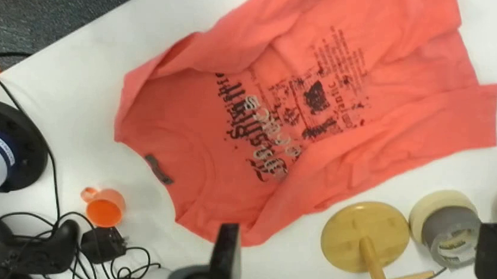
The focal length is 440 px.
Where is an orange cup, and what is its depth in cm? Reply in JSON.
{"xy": [106, 205], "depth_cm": 72.9}
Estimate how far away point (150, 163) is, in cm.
72.5
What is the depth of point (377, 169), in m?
0.734
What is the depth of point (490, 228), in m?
0.150
